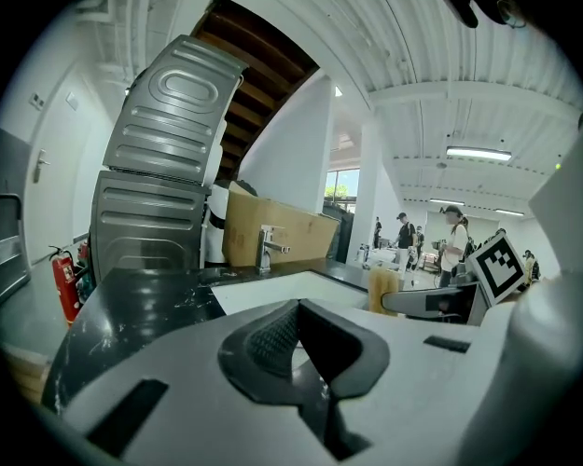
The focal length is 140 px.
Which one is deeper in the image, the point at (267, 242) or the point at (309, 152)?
Ranking the point at (309, 152) and the point at (267, 242) by depth, the farther comes out as the point at (309, 152).
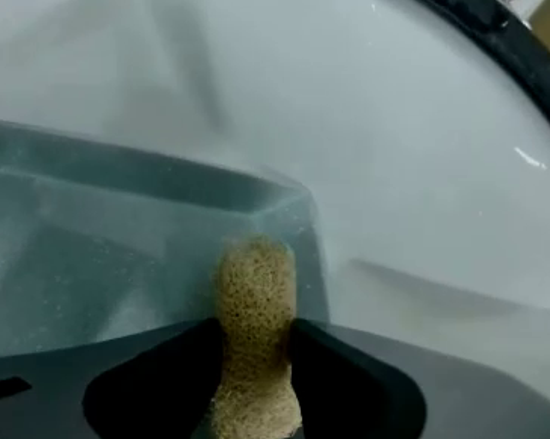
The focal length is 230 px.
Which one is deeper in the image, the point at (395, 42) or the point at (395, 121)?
Ranking the point at (395, 121) and the point at (395, 42) by depth, the farther comes out as the point at (395, 121).
